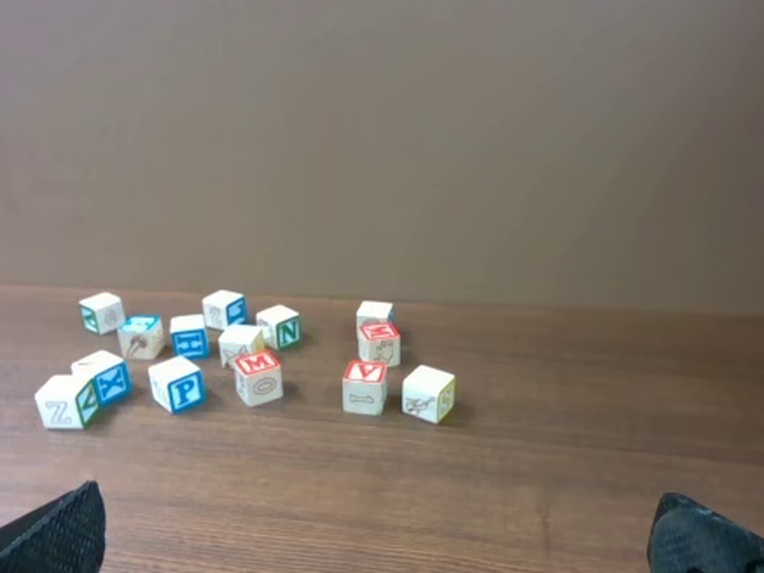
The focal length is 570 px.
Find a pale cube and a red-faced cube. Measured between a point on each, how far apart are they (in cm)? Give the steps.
Pale cube: at (366, 374), depth ≈ 43.7 cm
Red-faced cube: at (256, 367), depth ≈ 44.6 cm
Offset across the image ≈ 8.7 cm
Depth offset = 44.6 - 43.7 = 0.9 cm
Distance = √(offset across the image² + depth offset²) = √(8.7² + 0.9²) = 8.7 cm
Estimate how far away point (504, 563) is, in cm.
31.3
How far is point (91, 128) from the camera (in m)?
0.591
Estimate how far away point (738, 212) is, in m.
0.554
